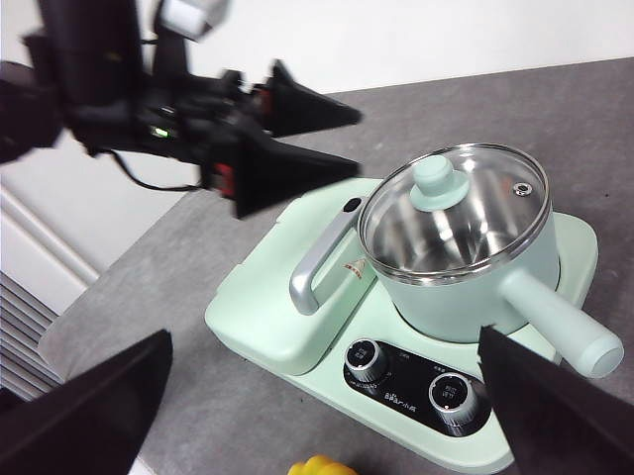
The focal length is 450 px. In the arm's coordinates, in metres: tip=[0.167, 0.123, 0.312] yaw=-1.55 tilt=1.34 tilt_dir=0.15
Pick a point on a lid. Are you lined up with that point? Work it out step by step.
Lid: at (463, 208)
Spot straight below the gripper: below the image
Error right in the image ~ 0.054 m
Error up in the image ~ 0.222 m
Image right, in the arm's axes = (cos(yaw), sin(yaw)) = (cos(-1.55), sin(-1.55)) = (0.021, -1.000)
Image up, in the arm's axes = (-sin(yaw), cos(yaw)) = (1.000, 0.021)
Move = error right * image right + error up * image up = 0.054 * (0.021, -1.000) + 0.222 * (1.000, 0.021) = (0.223, -0.049) m
New position = tip + move = (0.167, 0.123) + (0.223, -0.049) = (0.390, 0.074) m
Distance to move = sqrt(0.223**2 + (-0.049)**2) = 0.228 m
Lined up (within 0.02 m)? 0.228 >= 0.02, so no
